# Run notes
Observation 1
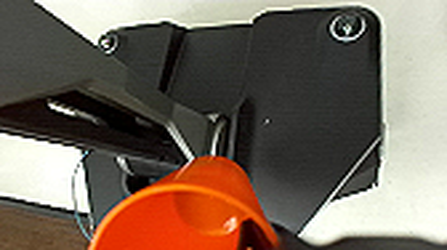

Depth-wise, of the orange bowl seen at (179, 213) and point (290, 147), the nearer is the orange bowl seen at (179, 213).
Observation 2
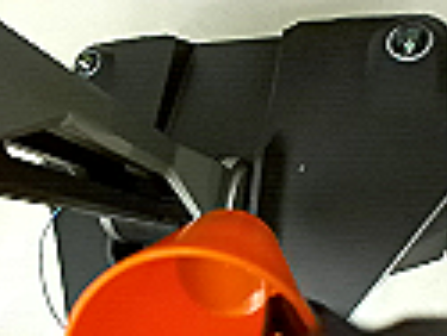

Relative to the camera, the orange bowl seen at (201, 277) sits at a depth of 171 mm.
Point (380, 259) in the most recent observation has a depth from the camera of 356 mm.
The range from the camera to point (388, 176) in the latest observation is 381 mm.
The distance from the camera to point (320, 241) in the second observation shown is 384 mm.
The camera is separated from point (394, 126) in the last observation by 394 mm.
